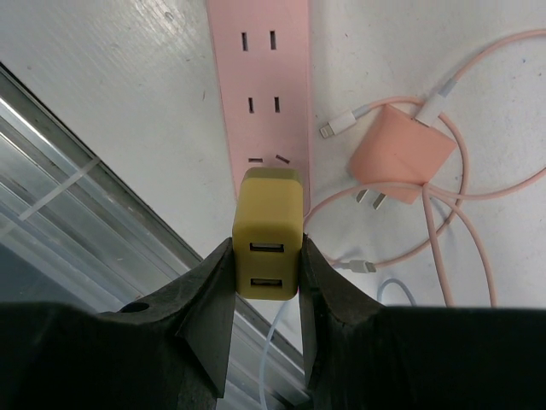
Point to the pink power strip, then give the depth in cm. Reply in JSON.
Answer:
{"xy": [260, 85], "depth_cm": 15.7}

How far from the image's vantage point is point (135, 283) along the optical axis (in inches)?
10.03

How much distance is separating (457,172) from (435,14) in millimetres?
97

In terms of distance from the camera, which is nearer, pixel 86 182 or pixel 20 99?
pixel 20 99

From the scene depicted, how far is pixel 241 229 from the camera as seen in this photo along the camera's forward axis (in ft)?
0.42

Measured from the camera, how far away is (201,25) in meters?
0.17

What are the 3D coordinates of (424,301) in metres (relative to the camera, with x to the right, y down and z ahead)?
(0.120, 0.081, 0.276)

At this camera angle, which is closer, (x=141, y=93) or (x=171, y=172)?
(x=141, y=93)

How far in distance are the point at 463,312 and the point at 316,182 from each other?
7.27 inches

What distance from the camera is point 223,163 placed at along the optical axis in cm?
20.8

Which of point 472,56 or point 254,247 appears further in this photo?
point 472,56

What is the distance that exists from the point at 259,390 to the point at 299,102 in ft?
0.96

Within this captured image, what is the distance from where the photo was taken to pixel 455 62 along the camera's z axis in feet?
0.59

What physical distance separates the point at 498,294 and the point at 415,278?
77 millimetres

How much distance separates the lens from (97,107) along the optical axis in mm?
188

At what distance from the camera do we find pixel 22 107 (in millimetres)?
188

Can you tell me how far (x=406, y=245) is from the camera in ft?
0.80

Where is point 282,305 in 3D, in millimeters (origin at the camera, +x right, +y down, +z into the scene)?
(2, 84, 275)
